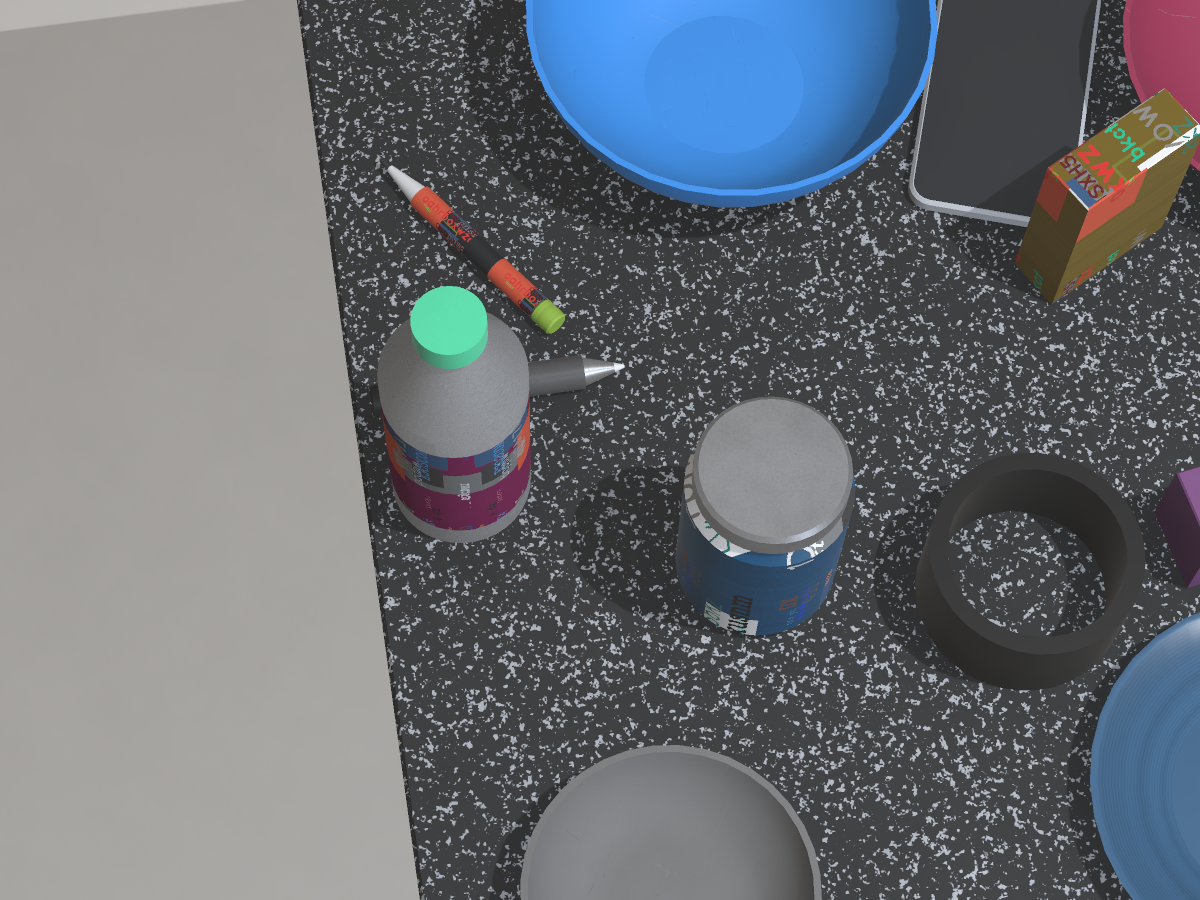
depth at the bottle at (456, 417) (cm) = 105.8
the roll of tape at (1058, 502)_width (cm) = 8.9
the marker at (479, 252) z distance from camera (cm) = 121.1
